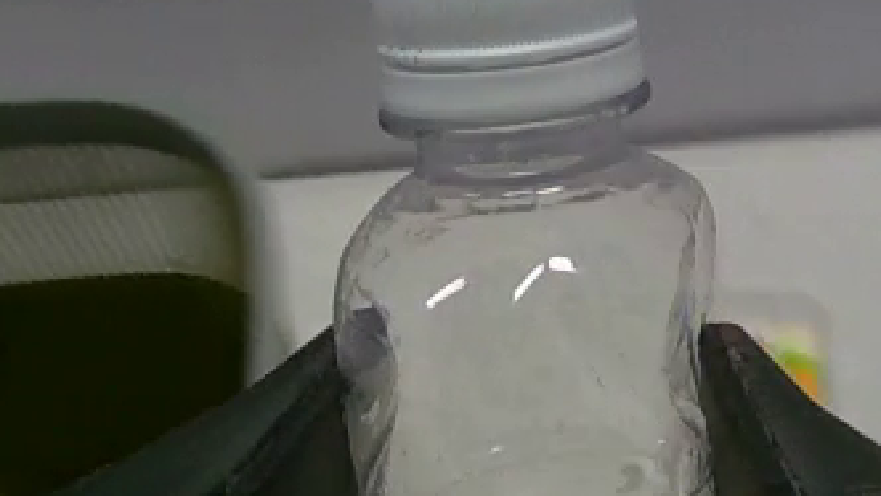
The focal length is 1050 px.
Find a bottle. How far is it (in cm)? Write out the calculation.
Location: (526, 282)
Opposite edges: (348, 386), (695, 373)
Apparent size = √((695 − 348)² + (386 − 373)²) = 347 px
True size ≈ 4.2 cm
Distance = focal length × true size ÷ apparent size = 1050 × 4.2 ÷ 347 = 12.7 cm
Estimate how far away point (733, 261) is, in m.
0.69
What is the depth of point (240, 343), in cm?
46.6
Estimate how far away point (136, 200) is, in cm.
39.7
